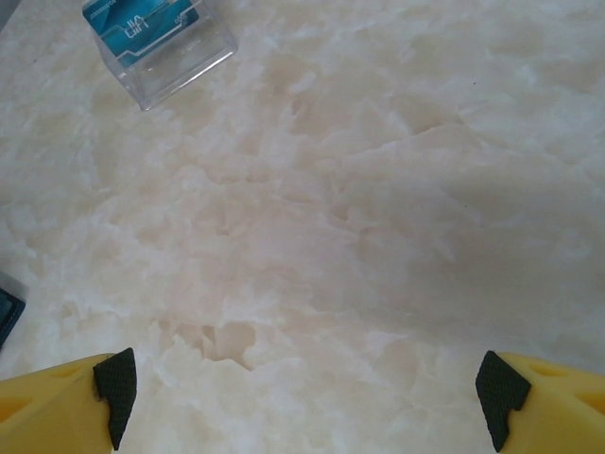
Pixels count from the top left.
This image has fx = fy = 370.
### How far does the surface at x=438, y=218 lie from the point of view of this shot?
22 cm

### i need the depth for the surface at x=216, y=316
25 cm

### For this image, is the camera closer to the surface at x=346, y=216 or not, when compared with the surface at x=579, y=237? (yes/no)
no

